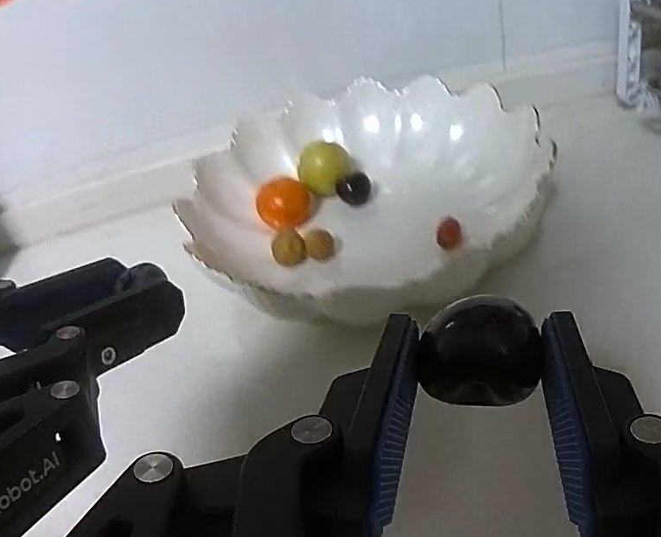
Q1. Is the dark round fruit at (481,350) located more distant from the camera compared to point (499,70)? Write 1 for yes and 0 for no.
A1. 0

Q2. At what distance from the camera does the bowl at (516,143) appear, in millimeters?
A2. 392 millimeters

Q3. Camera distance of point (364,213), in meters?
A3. 0.443 meters

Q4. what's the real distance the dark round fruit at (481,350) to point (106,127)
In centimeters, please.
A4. 50.4 centimeters

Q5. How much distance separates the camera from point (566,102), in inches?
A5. 20.7 inches

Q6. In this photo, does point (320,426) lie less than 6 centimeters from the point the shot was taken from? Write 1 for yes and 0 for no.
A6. 0

